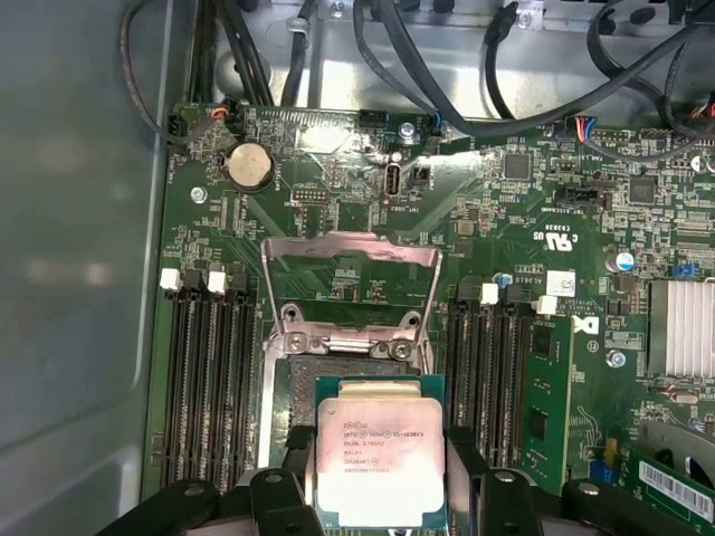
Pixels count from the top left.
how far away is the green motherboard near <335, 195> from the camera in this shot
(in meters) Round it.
Depth: 0.20 m.
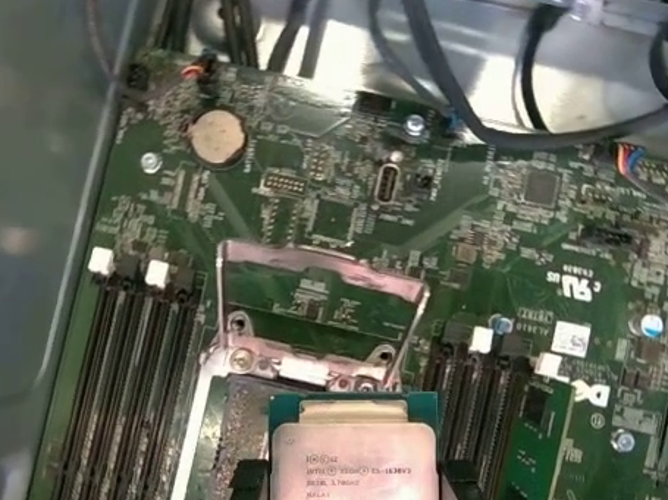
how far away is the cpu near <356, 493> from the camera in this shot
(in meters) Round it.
Depth: 0.15 m.
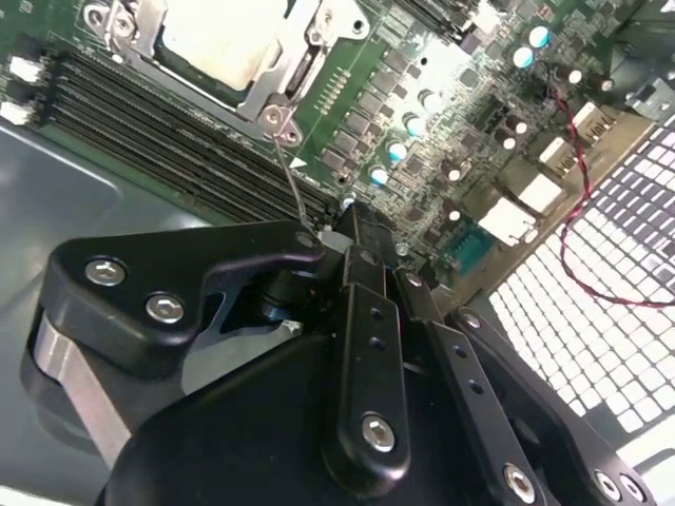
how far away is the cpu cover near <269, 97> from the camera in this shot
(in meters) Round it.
Depth: 0.19 m.
